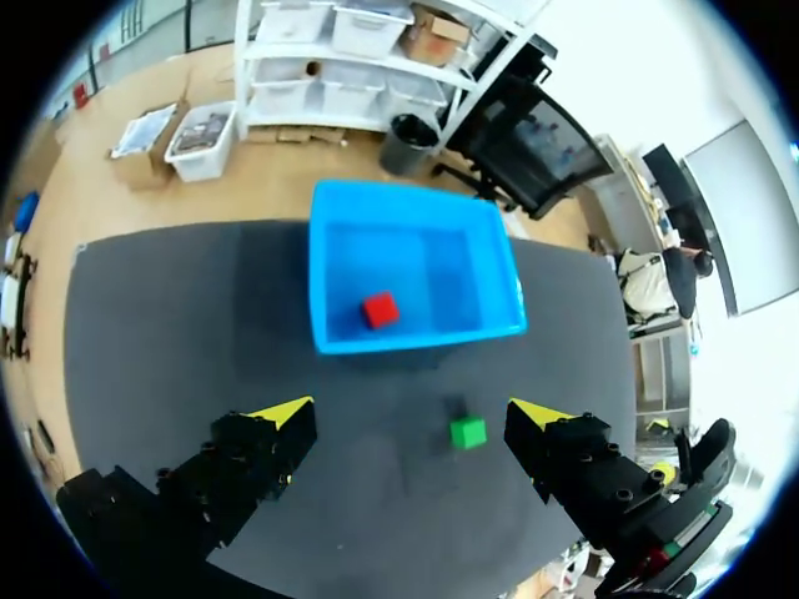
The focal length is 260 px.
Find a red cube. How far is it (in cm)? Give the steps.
Pixel: (381, 308)
Edges: (373, 294), (386, 324)
Span in the image = sqrt((386 - 373)**2 + (324 - 294)**2) = 33 px
True span ~ 3.3 cm
Depth = focal length * true span / span in the image = 260 * 3.3 / 33 = 26.0 cm
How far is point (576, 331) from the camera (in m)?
0.436
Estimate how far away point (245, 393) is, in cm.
21.8
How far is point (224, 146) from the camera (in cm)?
82.6
